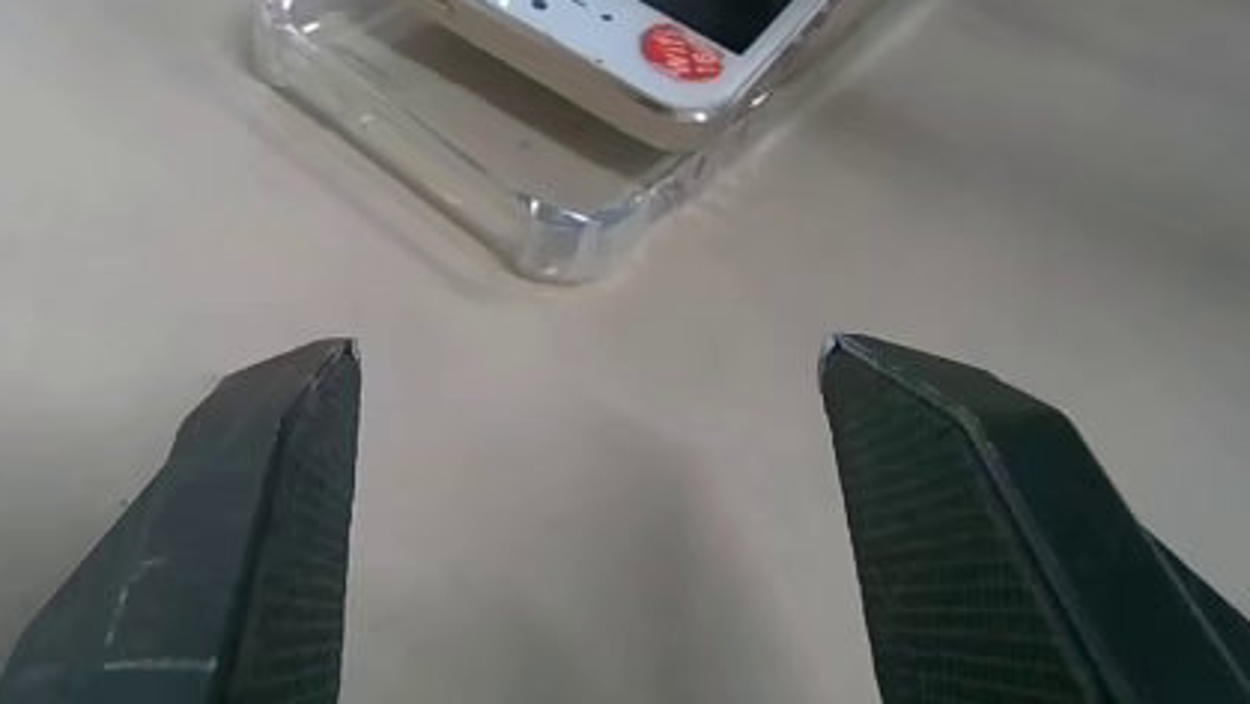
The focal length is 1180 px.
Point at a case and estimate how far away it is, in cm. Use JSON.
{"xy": [541, 180], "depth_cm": 15.6}
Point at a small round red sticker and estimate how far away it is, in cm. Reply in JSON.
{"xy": [669, 46], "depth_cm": 15.2}
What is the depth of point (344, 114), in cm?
16.0
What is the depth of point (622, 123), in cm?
15.2
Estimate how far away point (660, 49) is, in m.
0.151
